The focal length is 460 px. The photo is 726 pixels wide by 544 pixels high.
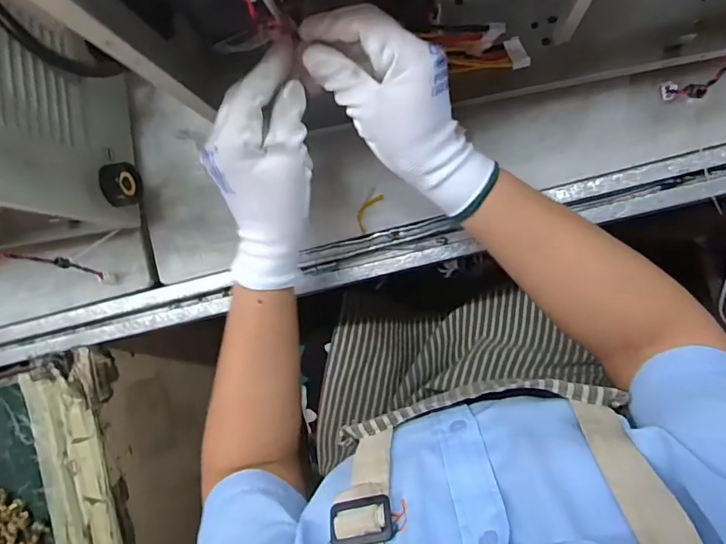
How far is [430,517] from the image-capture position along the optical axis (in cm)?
27.4

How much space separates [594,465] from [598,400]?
0.06 meters

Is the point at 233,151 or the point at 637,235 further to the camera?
the point at 637,235

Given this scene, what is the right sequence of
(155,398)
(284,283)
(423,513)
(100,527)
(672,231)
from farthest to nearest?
(672,231)
(155,398)
(100,527)
(284,283)
(423,513)

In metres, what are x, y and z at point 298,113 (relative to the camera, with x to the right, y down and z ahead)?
(-0.044, -0.109, 0.317)

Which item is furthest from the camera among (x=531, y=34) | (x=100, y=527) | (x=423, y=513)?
(x=100, y=527)

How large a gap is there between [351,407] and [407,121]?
1.294 feet

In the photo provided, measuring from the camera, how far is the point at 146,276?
0.47m

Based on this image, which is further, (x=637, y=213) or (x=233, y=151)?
(x=637, y=213)

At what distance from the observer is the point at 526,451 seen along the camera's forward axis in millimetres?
294

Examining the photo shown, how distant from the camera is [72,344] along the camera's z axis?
0.48 m

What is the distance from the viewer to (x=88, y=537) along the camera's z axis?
46.4cm

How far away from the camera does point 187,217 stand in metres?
0.47

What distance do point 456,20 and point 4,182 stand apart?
38.1cm

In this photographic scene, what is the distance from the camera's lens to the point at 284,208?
1.071 feet

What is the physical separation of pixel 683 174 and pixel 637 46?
116 mm

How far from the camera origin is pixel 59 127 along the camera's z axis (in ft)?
1.20

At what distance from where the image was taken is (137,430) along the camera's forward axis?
517mm

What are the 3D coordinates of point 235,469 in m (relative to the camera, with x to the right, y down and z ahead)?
(-0.100, 0.154, 0.361)

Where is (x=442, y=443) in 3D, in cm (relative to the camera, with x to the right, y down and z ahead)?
(5.4, 11.8, 31.7)

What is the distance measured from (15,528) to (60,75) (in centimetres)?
44.6

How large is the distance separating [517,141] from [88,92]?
0.38 metres

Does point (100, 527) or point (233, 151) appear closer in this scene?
point (233, 151)
